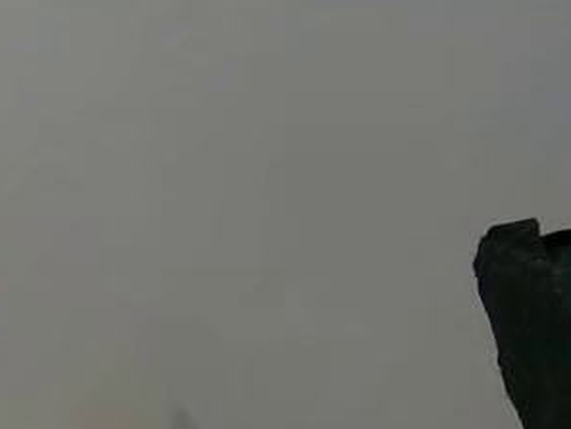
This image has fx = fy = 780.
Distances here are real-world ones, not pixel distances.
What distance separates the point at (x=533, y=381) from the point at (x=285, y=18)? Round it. About 0.10 metres.
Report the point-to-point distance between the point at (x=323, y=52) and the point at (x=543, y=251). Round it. About 0.09 metres.
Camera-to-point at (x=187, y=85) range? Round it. About 0.17 metres.
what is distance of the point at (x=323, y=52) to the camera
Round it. About 0.17 metres.
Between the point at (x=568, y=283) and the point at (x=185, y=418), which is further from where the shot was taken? The point at (x=185, y=418).
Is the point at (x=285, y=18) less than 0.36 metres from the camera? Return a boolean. True
